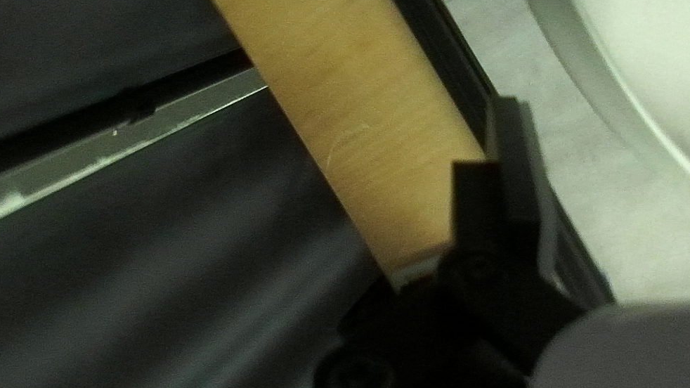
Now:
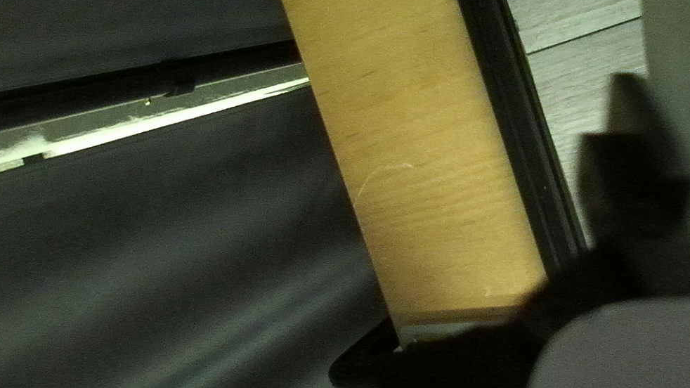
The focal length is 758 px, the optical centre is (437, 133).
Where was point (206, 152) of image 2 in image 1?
[182, 168]
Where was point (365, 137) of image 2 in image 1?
[321, 110]
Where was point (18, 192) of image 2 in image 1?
[10, 240]
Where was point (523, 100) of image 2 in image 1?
[448, 40]
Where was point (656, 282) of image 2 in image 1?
on the gripper
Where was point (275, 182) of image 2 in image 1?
[252, 182]
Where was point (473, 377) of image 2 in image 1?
on the gripper
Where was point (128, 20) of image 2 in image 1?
[81, 59]
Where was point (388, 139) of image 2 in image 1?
[342, 107]
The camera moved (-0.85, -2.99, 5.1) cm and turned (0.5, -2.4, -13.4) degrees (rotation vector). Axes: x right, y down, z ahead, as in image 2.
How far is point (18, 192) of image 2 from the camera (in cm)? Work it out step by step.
In image 1: (10, 240)
Lens distortion: small
Corrected for the turn = (10, 240) rotated by (-0.5, 2.4, 13.4) degrees = (37, 148)
Shift in y = 148 - 192 = -44 px
Pixels from centre = 148 - 133 = 15 px
Depth = (focal length · move down - pixels from centre · move ahead) / shift = (758 · (-2.99) - 15 · 5.1) / (-44) = (-2266.42 - 76.5) / (-44) = -2342.92 / (-44) = 53.2 cm
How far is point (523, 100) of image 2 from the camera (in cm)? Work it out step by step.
In image 1: (448, 40)
Lens distortion: small
Corrected for the turn = (448, 40) rotated by (-0.5, 2.4, 13.4) degrees = (500, 55)
Shift in y = 55 - 100 = -45 px
Pixels from centre = 55 - 133 = -78 px
Depth = (focal length · move down - pixels from centre · move ahead) / shift = (758 · (-2.99) - (-78) · 5.1) / (-45) = (-2266.42 - (-397.8)) / (-45) = -1868.62 / (-45) = 41.5 cm
